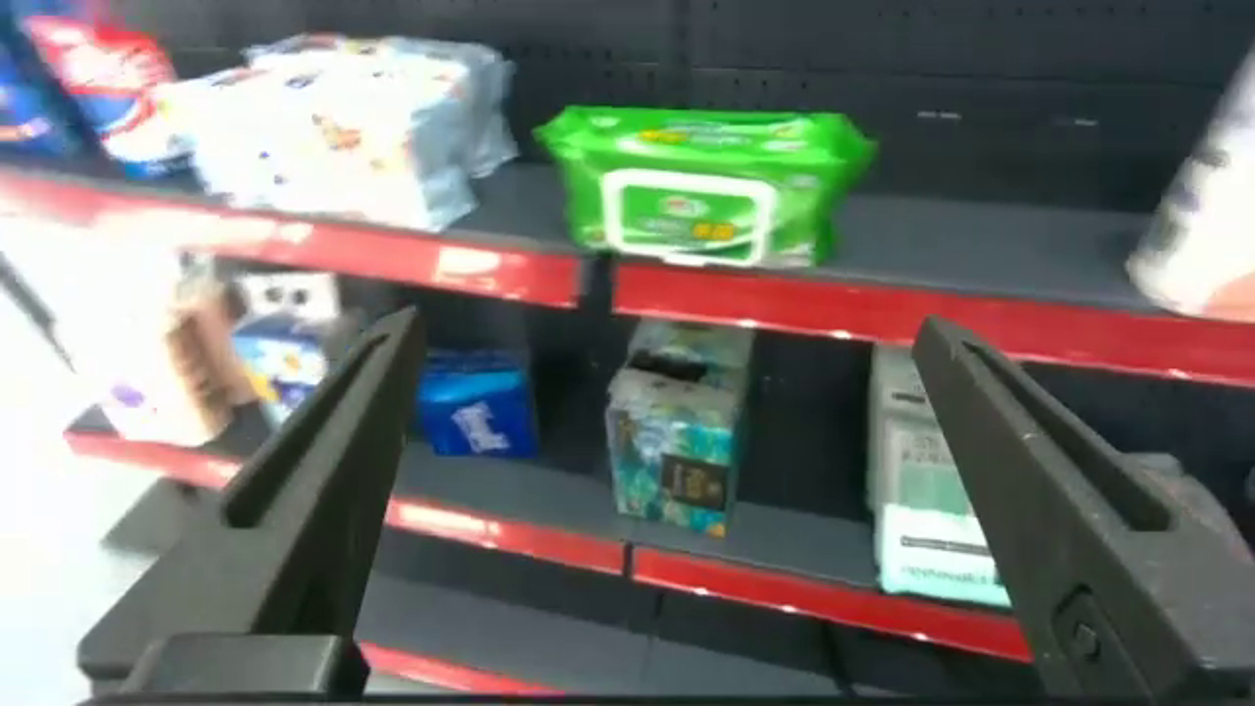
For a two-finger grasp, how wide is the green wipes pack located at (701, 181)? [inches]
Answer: 4.3in
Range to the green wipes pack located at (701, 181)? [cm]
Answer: 43.2cm
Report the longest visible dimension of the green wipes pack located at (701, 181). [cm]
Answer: 19.3cm
